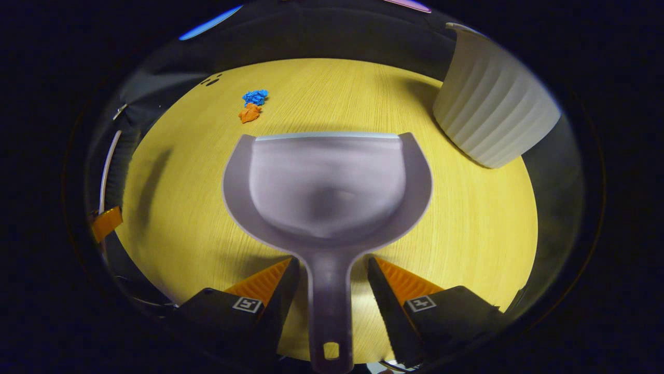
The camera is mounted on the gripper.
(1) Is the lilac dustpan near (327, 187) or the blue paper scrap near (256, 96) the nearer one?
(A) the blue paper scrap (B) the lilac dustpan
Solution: (B)
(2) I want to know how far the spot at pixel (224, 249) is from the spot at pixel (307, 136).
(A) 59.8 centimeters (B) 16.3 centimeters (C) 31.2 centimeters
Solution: (B)
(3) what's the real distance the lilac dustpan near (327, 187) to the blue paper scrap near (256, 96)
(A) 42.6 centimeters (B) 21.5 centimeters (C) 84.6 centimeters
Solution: (B)
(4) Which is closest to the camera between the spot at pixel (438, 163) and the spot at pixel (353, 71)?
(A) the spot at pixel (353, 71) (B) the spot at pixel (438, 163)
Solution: (B)
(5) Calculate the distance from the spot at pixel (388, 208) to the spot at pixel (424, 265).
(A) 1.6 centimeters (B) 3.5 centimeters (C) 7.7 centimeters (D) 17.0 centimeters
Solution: (C)
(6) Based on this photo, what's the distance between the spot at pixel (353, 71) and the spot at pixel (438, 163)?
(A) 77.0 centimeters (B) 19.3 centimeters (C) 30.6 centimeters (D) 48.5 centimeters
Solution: (C)
